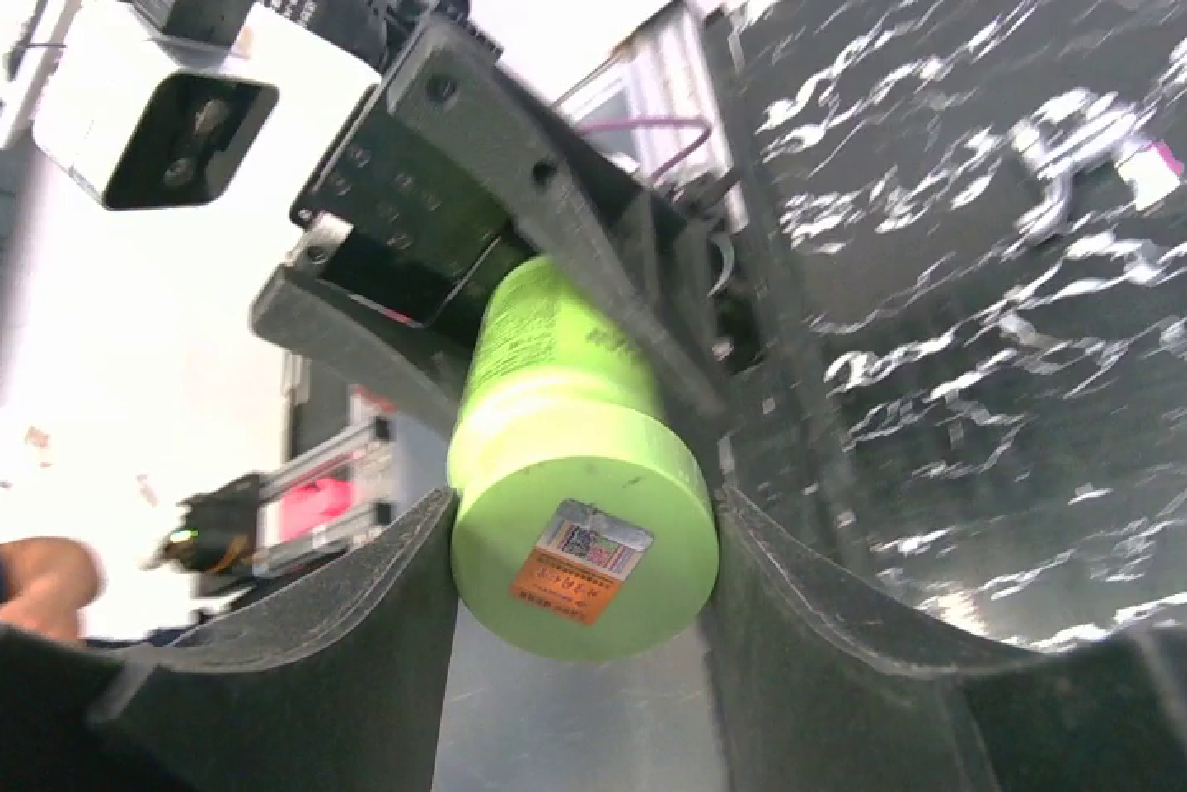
Relative to the camera, the small sticker at <577, 568> sits at a depth of 13.2 centimeters.
In reality, the small sticker at <577, 568> is 1.8 centimeters wide.
